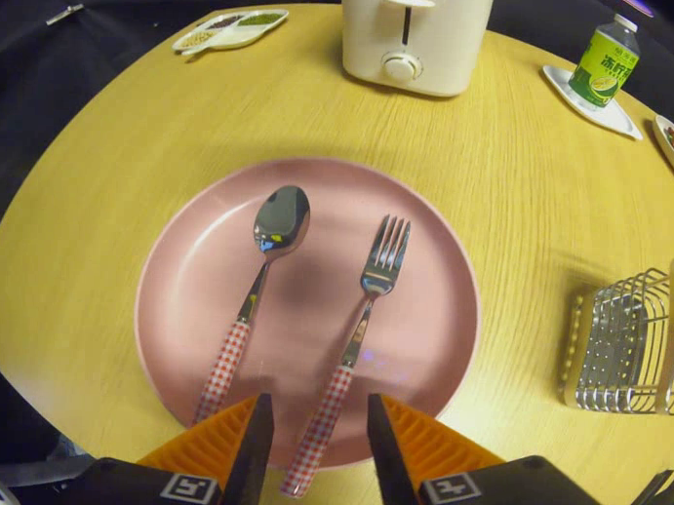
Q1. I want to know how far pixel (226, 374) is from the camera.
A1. 16.6 centimetres.

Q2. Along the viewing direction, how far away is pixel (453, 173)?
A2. 24.1 centimetres.

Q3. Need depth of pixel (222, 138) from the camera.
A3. 26.9 centimetres.

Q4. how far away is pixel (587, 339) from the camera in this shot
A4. 15.9 centimetres.

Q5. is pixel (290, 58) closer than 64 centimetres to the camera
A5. Yep.

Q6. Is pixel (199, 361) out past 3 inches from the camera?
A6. Yep.

